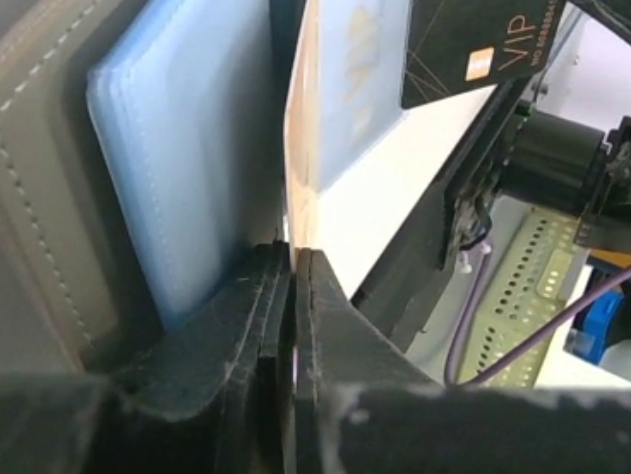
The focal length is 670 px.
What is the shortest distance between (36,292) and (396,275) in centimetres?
26.8

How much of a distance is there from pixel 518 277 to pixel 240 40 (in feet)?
2.256

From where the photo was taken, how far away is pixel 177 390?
0.073 m

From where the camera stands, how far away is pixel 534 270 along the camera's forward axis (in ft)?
2.472

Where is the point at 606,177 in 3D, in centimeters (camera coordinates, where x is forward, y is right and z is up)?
(40.9, 17.9, 3.6)

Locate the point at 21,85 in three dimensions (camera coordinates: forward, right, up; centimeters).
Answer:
(7.2, -3.2, 1.6)

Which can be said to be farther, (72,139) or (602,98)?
(602,98)

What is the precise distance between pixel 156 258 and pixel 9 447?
0.065 meters

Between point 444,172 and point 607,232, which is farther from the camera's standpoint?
point 607,232

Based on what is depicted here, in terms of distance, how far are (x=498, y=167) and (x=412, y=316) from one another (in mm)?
111

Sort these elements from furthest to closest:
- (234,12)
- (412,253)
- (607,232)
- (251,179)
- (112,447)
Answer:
(607,232) → (412,253) → (251,179) → (234,12) → (112,447)

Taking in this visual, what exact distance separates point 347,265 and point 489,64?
3.86 inches

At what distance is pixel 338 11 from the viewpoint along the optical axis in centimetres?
14.9

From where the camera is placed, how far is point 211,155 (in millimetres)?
106

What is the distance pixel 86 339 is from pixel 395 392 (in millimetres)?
74

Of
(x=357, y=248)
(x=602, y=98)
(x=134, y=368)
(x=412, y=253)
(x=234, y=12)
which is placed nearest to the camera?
(x=134, y=368)

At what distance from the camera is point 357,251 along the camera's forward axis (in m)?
0.271

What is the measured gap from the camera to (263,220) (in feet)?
0.451

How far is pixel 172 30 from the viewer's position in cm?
8.4

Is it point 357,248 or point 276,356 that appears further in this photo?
point 357,248

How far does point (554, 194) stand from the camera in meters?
0.427

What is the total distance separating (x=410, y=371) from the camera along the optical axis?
3.26 inches

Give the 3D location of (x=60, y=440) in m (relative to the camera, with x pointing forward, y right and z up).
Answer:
(0.034, -0.012, -0.010)
